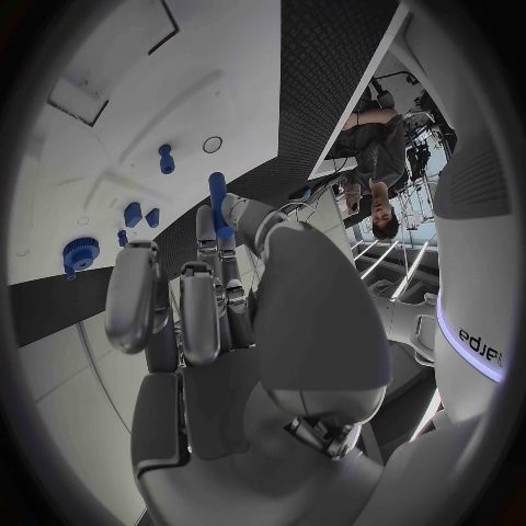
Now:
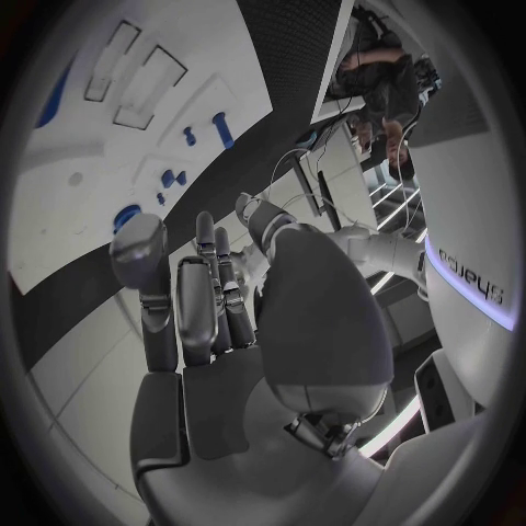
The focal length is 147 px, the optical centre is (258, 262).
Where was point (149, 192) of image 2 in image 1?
[108, 226]
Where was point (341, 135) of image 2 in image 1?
[328, 195]
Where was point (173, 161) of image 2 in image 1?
[142, 192]
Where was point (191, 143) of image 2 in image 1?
[166, 168]
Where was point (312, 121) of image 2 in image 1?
[310, 177]
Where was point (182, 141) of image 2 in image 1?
[155, 164]
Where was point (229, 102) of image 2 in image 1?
[231, 124]
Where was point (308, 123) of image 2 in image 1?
[306, 178]
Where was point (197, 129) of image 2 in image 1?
[180, 152]
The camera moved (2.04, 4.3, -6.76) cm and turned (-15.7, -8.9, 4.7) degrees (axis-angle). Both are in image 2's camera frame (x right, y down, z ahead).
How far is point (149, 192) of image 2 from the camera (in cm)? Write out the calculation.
In image 1: (108, 226)
Lens distortion: too large to triangulate
Estimated depth ≈ 21.9 cm
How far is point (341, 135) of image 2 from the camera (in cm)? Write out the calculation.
In image 1: (328, 195)
Lens distortion: too large to triangulate
Estimated depth ≈ 96.3 cm
